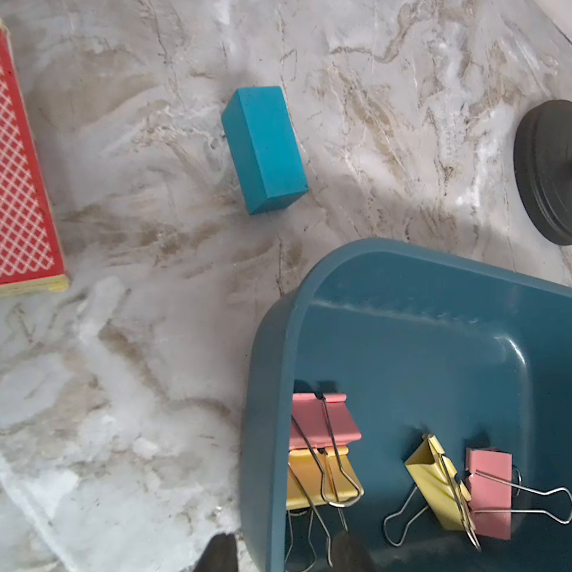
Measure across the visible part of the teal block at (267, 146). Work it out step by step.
Real span ≈ 3.3 cm
Endpoints: (232, 156), (295, 139)
Span in pixels = √((295 - 232)² + (156 - 139)²) = 65 px
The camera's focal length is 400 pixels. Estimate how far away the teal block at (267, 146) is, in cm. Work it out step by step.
Depth = focal length · real span / span in pixels = 400 · 3.3 / 65 = 20.3 cm
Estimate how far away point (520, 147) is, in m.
0.314
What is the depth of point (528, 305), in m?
0.244
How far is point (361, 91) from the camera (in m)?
0.255
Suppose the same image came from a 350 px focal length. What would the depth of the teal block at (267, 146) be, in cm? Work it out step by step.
Depth = focal length · real span / span in pixels = 350 · 3.3 / 65 = 17.8 cm
